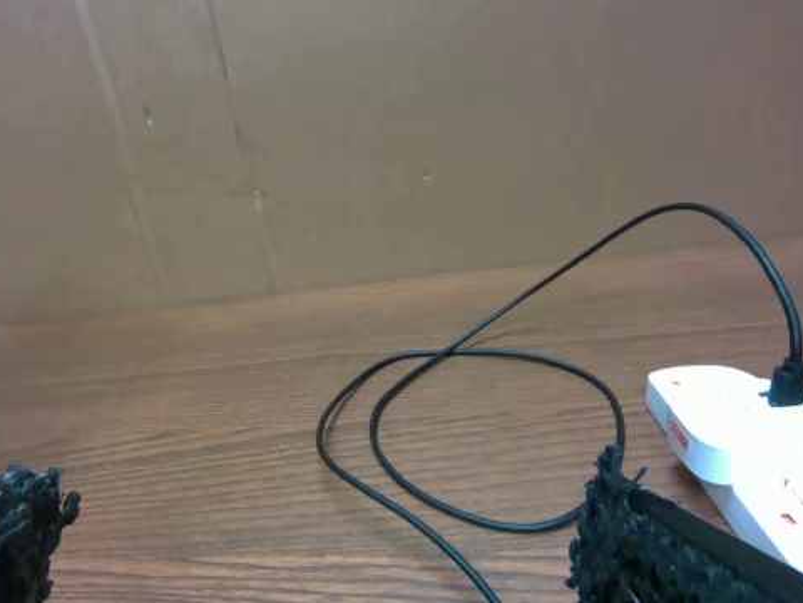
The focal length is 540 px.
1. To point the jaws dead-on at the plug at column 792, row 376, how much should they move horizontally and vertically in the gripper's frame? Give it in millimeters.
right: 229 millimeters, down: 73 millimeters
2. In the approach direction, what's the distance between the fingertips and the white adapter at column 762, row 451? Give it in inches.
5.5 inches
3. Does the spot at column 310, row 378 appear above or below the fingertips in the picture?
above
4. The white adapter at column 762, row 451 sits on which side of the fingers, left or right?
right
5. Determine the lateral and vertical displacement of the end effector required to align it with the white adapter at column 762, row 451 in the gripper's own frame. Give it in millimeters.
right: 214 millimeters, down: 106 millimeters
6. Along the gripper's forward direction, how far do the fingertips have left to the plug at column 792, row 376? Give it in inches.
6.1 inches
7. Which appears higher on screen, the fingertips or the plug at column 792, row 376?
the plug at column 792, row 376
